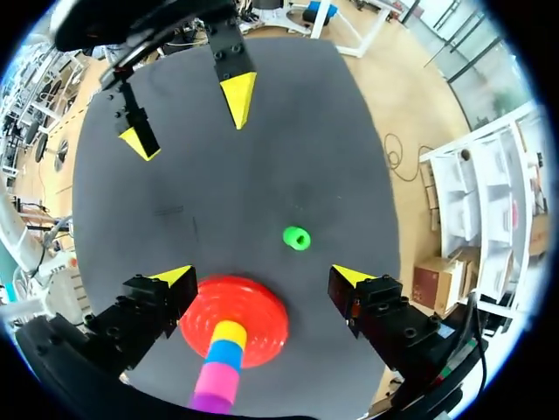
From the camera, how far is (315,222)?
0.26 metres

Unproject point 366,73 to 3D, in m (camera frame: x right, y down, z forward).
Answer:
(0.831, -1.123, 1.118)

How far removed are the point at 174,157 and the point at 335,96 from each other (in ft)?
0.97

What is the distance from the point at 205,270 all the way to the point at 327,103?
1.092 ft

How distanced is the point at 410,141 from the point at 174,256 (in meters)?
1.62

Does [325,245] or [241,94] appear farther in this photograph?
[325,245]

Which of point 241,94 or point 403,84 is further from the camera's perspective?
point 403,84

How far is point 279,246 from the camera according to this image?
254mm

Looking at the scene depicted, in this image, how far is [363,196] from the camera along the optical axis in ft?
0.86

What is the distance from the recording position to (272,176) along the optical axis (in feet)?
0.85

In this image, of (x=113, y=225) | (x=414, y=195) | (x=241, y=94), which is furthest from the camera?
(x=414, y=195)

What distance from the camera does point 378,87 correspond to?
1.11 meters

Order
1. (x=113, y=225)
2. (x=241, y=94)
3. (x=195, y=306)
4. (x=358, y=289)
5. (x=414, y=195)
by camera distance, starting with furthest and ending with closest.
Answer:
(x=414, y=195)
(x=113, y=225)
(x=195, y=306)
(x=241, y=94)
(x=358, y=289)

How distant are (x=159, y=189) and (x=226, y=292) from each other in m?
0.19

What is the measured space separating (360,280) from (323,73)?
1.172 ft

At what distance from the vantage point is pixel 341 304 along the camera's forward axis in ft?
0.29

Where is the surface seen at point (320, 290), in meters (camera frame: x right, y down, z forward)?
(0.078, 0.129, 0.250)

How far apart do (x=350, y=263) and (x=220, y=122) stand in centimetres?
29.8

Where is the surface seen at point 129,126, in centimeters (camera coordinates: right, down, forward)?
(-11.8, -6.6, 11.2)

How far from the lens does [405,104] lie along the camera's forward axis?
1.11 meters

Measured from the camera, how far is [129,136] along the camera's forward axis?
118 mm

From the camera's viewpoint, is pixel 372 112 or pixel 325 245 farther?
pixel 372 112

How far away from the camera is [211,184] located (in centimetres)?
25.7
